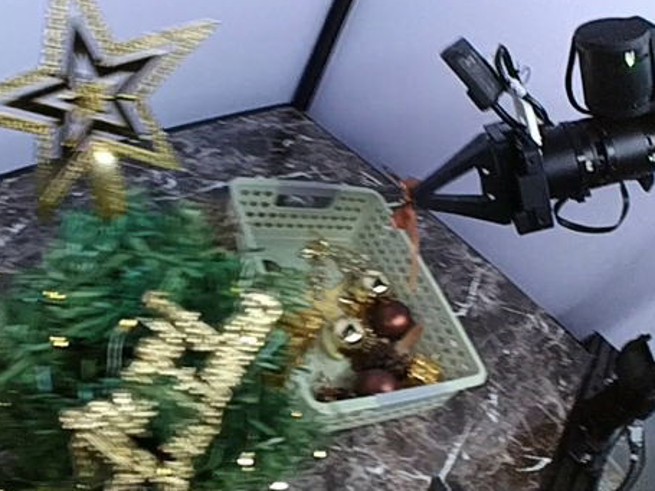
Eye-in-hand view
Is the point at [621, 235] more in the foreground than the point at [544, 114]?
No.

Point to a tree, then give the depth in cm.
[140, 365], 15.2 centimeters

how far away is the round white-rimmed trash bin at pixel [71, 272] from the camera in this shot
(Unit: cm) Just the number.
No round white-rimmed trash bin in this image.

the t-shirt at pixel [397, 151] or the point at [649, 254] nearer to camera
Not in the image.

